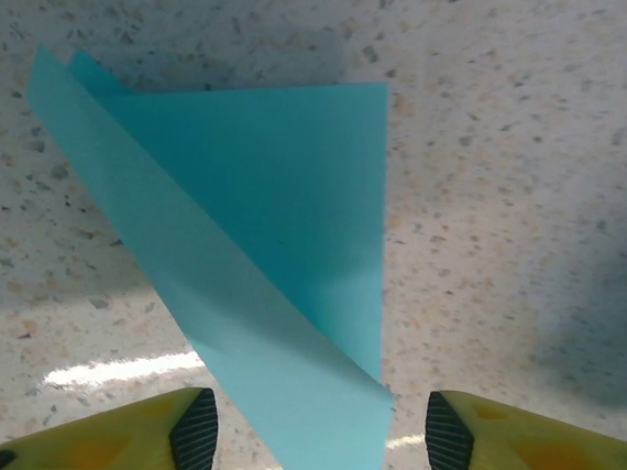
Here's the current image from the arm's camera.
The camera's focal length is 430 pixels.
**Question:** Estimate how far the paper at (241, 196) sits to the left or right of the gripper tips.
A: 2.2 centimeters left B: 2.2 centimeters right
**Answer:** A

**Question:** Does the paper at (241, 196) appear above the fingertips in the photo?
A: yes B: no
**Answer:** A

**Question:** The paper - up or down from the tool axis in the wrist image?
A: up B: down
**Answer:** A

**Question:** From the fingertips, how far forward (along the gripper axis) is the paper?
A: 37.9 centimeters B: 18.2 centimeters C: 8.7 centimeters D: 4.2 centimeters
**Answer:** D

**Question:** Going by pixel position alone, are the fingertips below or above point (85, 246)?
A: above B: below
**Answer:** B

